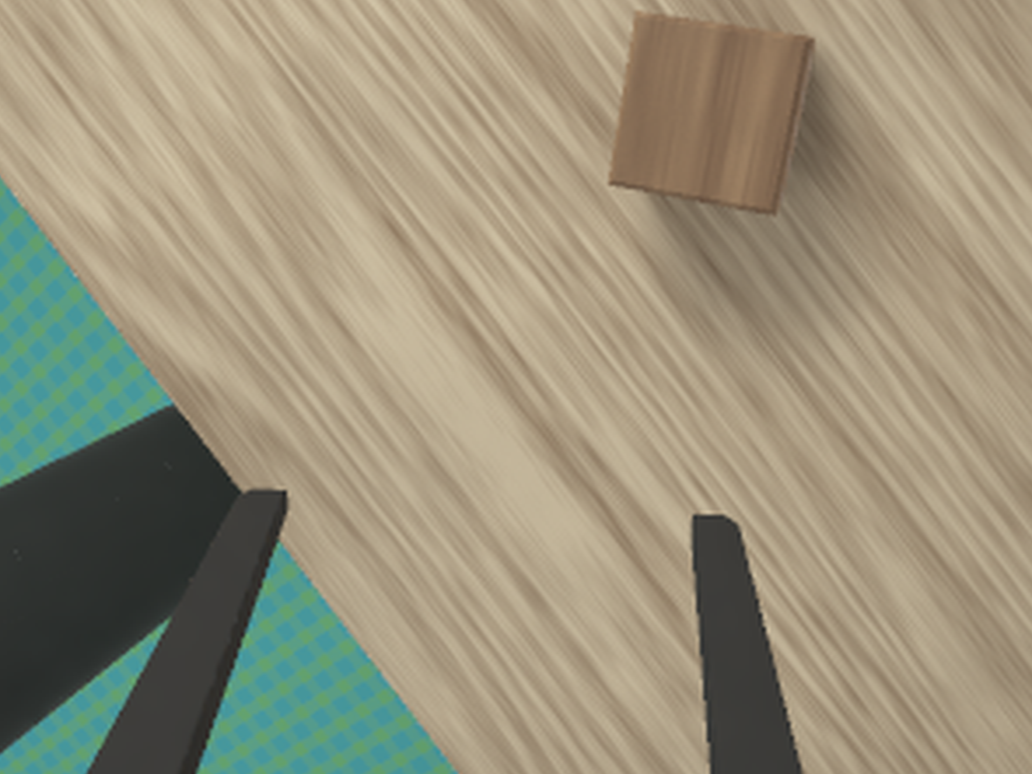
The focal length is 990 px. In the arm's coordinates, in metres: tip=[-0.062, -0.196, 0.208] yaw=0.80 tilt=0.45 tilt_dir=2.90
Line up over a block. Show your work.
Block: at (711, 110)
Where the gripper would land: (640, 324)
Gap right in the image ≈ 0.018 m
Gap up in the image ≈ 0.058 m
Image right, in the arm's axes = (cos(yaw), sin(yaw)) = (cos(0.80), sin(0.80)) = (0.697, 0.717)
Image up, in the arm's axes = (-sin(yaw), cos(yaw)) = (-0.717, 0.697)
Move = gap right × image right + gap up × image up = 0.018 × (0.697, 0.717) + 0.058 × (-0.717, 0.697) = (-0.029, 0.053) m
New position = tip + move = (-0.062, -0.196) + (-0.029, 0.053) = (-0.091, -0.143) m
Distance to move = √((-0.029)² + 0.053²) = 0.060 m
Lined up before the move (within 0.02 m)? 0.060 ≥ 0.02, so no
